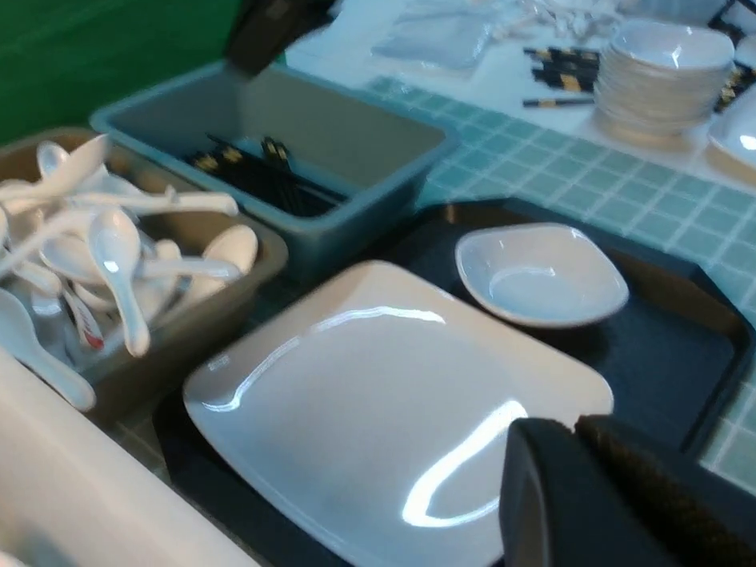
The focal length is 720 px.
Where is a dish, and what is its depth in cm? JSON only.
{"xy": [539, 273], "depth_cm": 63.3}
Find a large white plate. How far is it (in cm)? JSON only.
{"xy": [354, 408], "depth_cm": 52.4}
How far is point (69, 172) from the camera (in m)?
0.622
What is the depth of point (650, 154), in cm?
82.8
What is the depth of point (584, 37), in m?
1.100
